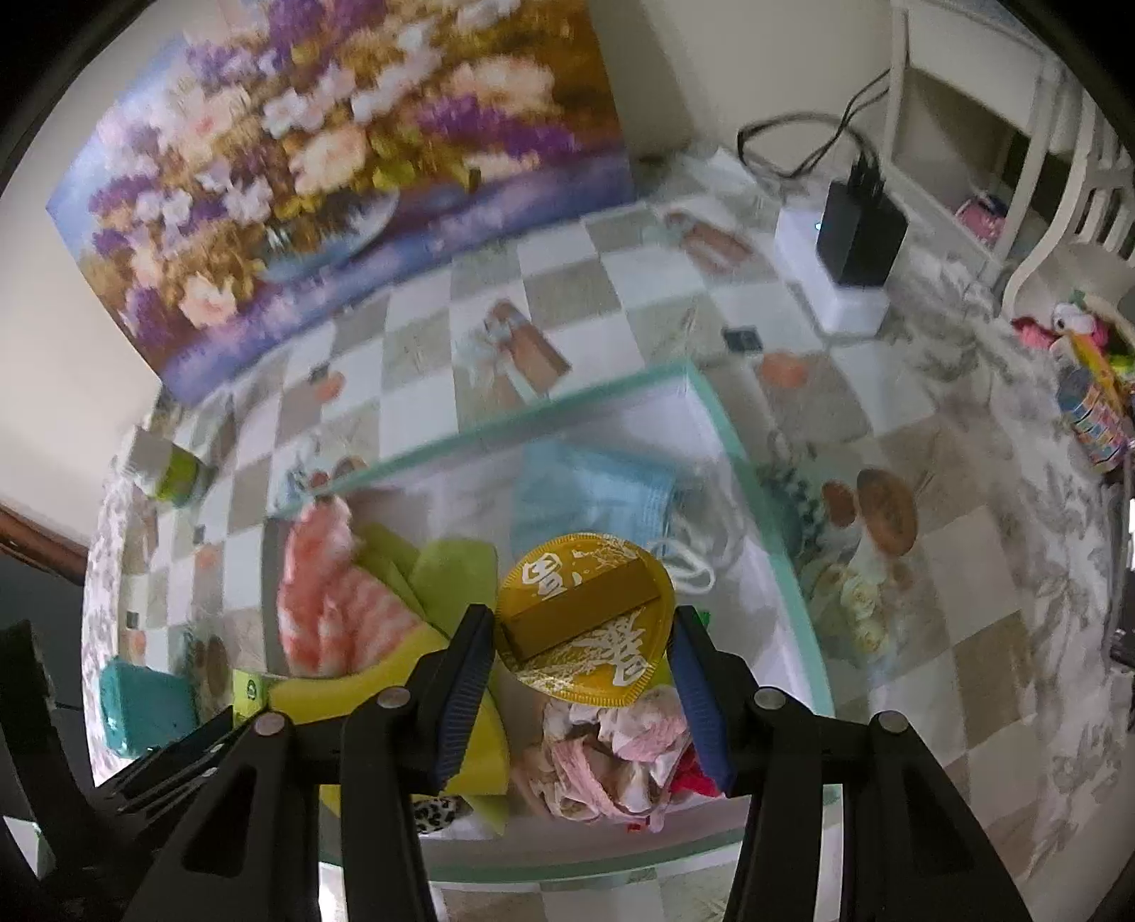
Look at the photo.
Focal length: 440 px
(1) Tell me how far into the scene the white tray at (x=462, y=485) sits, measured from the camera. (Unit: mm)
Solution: 254
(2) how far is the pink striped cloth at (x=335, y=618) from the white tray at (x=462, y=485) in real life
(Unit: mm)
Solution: 108
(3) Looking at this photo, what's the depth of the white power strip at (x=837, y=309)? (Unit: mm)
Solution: 229
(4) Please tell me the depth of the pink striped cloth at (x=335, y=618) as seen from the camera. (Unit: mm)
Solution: 188
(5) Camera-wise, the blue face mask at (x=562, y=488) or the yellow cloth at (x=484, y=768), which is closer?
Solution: yellow cloth
